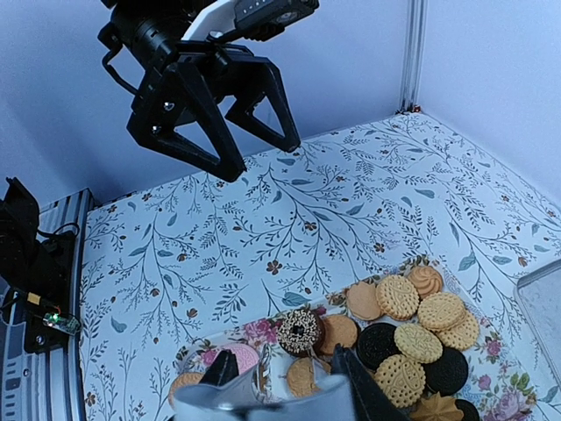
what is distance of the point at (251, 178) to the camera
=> 459 millimetres
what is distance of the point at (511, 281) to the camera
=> 278 millimetres
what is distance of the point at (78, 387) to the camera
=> 225 millimetres
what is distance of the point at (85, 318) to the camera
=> 287 millimetres
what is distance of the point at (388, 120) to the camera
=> 574 millimetres
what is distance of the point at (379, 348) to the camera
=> 234 millimetres
